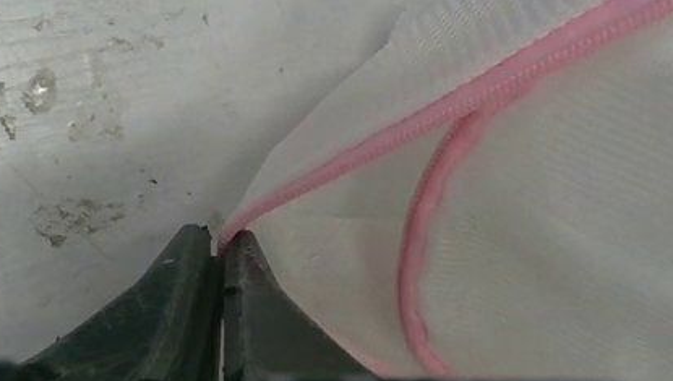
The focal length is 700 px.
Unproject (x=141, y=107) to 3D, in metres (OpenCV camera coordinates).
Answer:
(-0.050, -0.021, 0.174)

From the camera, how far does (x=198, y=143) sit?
18.1 centimetres

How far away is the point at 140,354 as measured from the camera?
0.262ft

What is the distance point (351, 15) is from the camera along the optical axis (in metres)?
0.200

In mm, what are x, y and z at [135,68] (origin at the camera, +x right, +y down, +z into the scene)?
(-51, -31, 173)

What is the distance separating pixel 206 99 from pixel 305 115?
0.094 ft

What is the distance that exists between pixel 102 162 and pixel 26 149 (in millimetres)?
19

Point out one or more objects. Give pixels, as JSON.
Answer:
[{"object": "pink zipper", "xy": [599, 25]}]

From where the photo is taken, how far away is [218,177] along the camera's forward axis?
18.4 centimetres

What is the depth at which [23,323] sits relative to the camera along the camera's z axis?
0.535 feet

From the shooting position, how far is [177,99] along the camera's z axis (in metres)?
0.178

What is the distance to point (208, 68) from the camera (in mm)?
182

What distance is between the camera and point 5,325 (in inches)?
6.35
